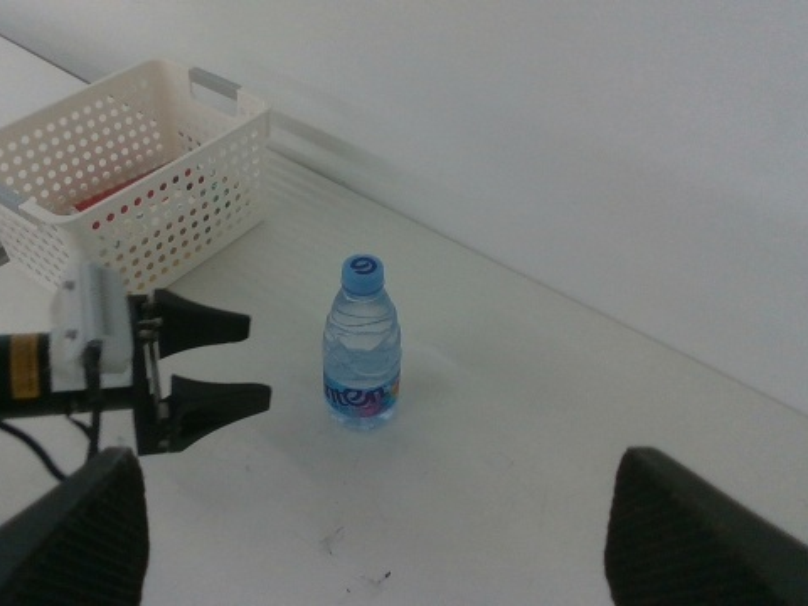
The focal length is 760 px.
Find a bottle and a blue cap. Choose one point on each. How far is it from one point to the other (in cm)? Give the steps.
Bottle: pixel (362, 334), depth ≈ 56.2 cm
Blue cap: pixel (362, 268), depth ≈ 54.7 cm
Gap across the image ≈ 4.8 cm
Depth gap = 56.2 − 54.7 = 1.5 cm
Total distance = √(gap across the image² + depth gap²) = √(4.8² + 1.5²) = 5.0 cm
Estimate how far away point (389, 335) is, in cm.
57.3
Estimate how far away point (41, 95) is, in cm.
107.1
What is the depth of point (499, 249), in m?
0.814
